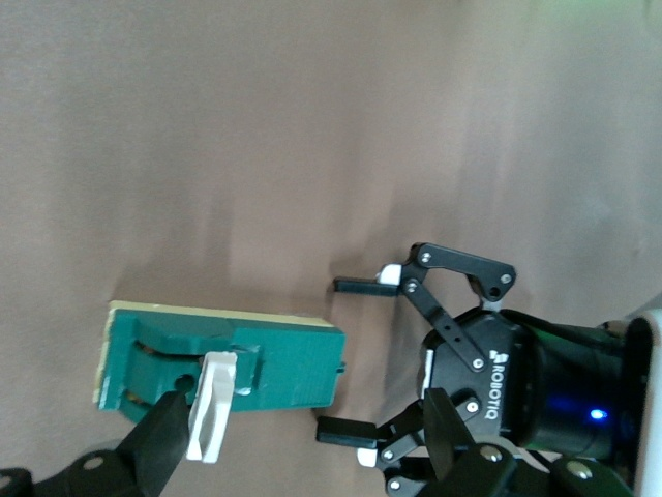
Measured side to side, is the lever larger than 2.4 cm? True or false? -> false
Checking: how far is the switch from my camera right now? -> I'd say 21 cm.
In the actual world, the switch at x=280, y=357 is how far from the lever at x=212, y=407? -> Roughly 6 cm in a straight line.
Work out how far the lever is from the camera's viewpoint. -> Somewhere near 15 cm.
